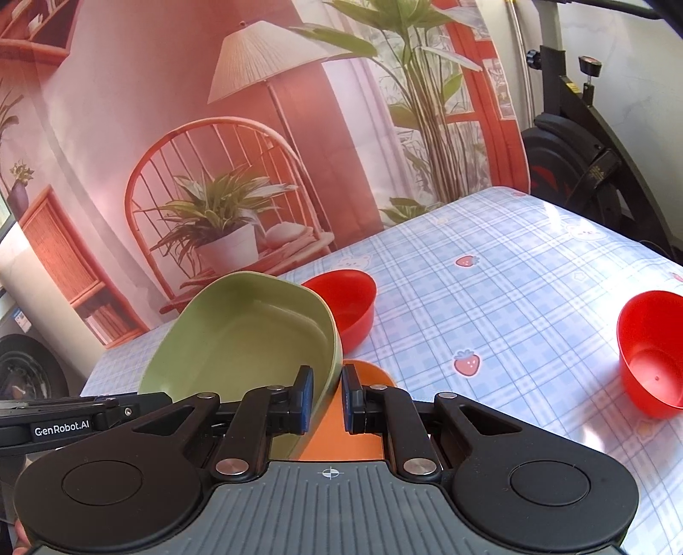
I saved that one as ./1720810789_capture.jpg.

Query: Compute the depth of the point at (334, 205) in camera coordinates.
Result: 0.683 m
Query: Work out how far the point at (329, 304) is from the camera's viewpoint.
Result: 0.398 m
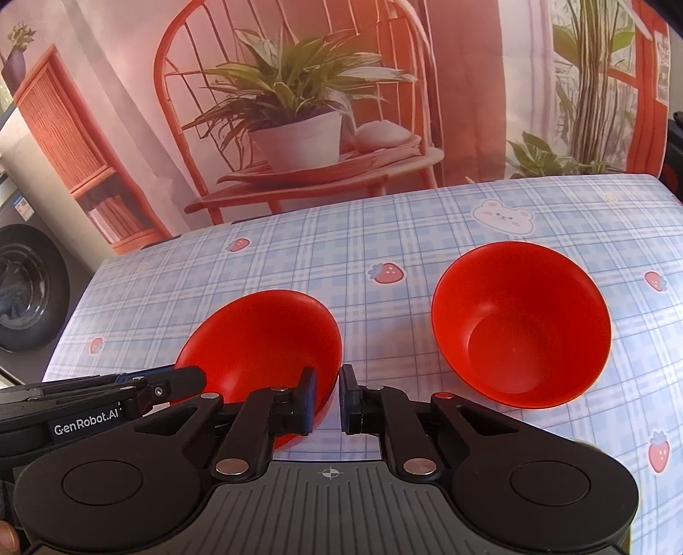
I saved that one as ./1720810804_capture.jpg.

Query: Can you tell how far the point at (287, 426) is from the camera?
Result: 0.091 m
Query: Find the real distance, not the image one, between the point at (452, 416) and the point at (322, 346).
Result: 0.102 m
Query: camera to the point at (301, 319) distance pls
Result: 0.182 m
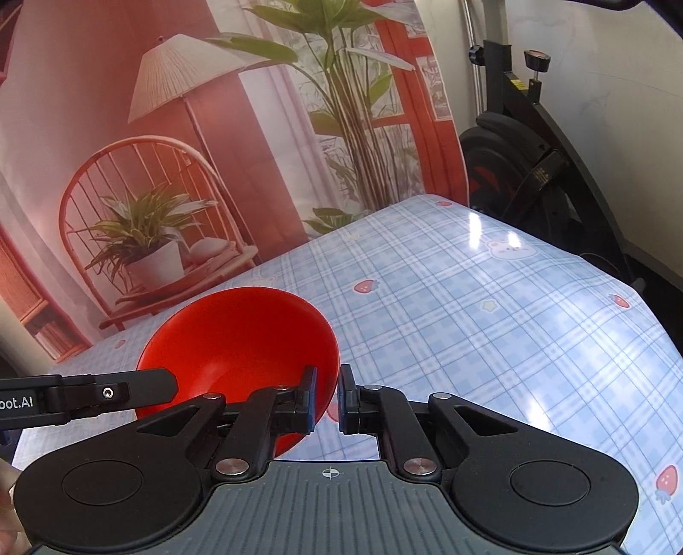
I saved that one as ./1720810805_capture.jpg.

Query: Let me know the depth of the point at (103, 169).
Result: 0.498 m
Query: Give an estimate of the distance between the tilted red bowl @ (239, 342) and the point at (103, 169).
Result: 0.576 m
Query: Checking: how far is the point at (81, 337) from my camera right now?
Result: 0.693 m
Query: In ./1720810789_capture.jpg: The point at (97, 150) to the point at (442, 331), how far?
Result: 0.742 m
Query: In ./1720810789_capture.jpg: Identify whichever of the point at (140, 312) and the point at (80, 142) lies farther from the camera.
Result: the point at (140, 312)
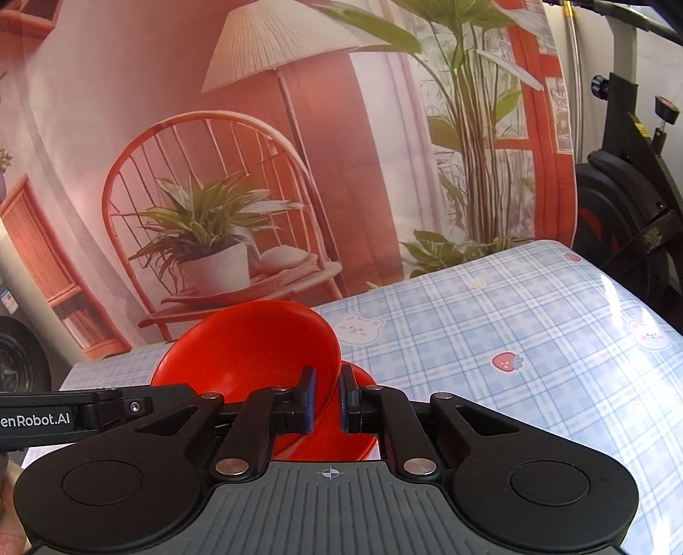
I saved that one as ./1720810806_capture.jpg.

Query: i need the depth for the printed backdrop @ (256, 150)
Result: 0.462 m
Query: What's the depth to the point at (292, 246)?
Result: 0.574 m
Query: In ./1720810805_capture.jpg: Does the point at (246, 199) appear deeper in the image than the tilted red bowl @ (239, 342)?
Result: yes
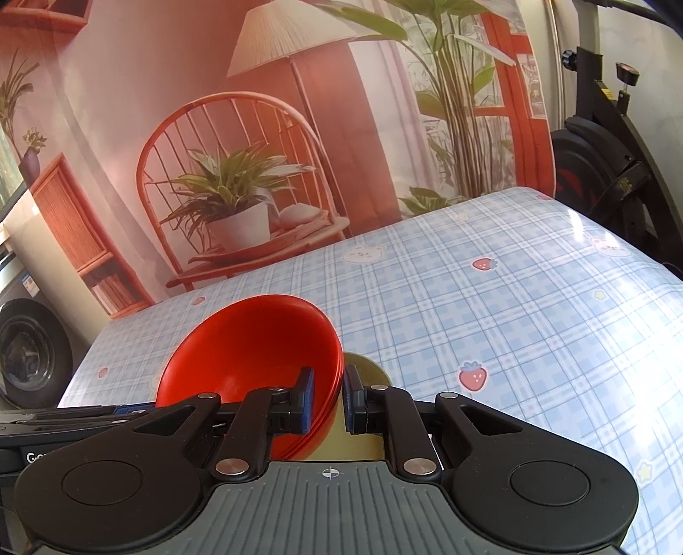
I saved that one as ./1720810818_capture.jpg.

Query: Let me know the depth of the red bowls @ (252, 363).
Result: 0.195 m
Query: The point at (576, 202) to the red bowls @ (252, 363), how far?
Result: 0.877 m
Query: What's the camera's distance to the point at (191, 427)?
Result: 0.071 m
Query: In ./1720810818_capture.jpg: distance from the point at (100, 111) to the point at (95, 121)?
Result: 0.026 m
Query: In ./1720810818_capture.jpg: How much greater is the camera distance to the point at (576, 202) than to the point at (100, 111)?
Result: 0.154 m
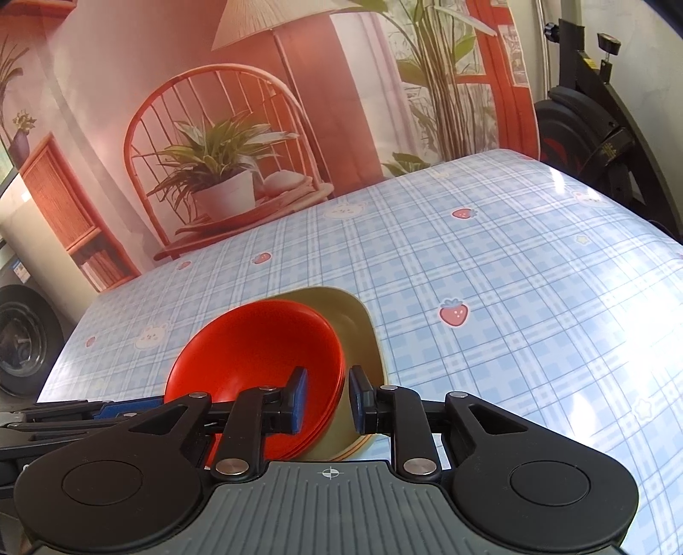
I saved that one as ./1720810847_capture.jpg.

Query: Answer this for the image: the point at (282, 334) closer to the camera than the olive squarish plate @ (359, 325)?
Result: yes
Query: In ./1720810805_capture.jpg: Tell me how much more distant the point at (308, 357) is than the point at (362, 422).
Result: 0.079 m
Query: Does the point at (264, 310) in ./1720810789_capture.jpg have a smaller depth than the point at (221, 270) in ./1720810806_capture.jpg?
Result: yes
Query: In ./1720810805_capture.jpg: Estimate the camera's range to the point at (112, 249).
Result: 0.600 m
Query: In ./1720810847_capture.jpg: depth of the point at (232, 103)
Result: 0.531 m
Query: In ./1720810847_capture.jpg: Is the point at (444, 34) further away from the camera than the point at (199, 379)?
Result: yes
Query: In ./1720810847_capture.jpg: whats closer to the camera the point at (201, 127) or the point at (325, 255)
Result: the point at (325, 255)
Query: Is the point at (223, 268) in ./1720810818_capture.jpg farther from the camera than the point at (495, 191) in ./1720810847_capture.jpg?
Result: yes
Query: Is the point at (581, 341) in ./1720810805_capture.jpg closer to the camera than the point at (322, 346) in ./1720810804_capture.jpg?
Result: no
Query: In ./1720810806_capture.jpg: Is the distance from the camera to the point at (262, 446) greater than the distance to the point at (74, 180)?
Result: no
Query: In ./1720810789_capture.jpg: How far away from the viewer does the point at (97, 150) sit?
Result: 0.512 m
